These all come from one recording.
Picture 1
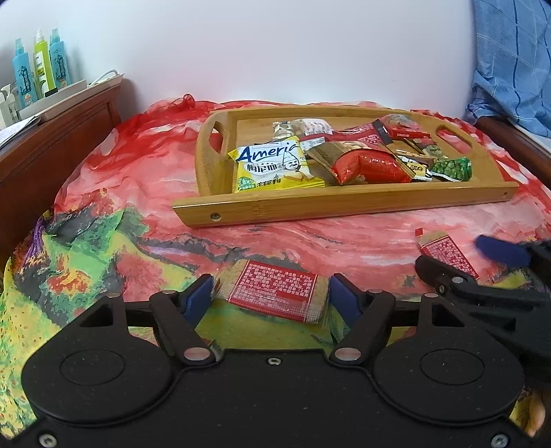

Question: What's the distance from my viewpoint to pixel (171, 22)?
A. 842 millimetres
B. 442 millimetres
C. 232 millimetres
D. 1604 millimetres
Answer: B

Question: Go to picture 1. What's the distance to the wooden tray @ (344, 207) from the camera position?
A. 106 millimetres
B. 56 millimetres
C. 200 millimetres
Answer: C

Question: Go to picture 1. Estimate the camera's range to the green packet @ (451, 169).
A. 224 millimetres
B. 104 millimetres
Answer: A

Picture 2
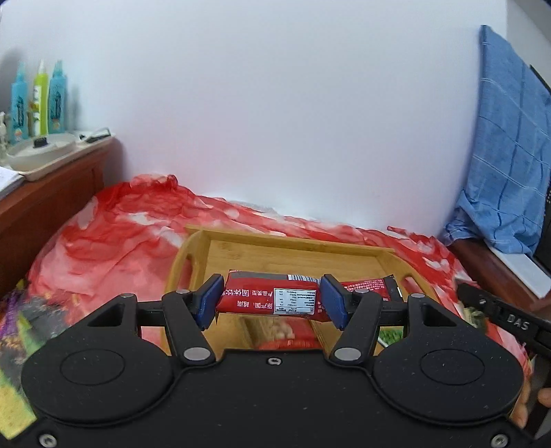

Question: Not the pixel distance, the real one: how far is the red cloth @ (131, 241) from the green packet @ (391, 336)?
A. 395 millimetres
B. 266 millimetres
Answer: A

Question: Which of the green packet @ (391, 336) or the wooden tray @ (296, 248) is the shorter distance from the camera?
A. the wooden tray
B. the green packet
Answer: B

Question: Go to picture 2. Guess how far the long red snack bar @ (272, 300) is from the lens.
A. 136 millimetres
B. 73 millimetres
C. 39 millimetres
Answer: A

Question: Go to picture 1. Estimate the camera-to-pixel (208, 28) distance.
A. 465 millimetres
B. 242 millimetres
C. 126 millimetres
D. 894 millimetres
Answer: A

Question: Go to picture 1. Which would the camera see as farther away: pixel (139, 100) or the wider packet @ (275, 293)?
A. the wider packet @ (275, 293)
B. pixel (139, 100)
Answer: B

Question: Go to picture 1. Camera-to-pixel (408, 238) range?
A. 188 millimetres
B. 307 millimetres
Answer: A

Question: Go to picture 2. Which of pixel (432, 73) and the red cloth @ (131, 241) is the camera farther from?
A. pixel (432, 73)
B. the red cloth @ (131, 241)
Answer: A

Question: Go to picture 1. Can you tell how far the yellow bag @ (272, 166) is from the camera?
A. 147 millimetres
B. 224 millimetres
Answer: B

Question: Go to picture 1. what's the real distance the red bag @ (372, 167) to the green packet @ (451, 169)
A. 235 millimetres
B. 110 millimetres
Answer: B

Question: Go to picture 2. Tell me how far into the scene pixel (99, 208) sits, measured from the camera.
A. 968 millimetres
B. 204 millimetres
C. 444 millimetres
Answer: C

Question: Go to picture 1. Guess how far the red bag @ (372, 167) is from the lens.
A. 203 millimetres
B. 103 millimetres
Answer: A

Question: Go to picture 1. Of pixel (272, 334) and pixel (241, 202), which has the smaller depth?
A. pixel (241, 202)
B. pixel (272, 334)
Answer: B

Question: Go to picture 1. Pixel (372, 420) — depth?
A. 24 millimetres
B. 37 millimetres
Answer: B

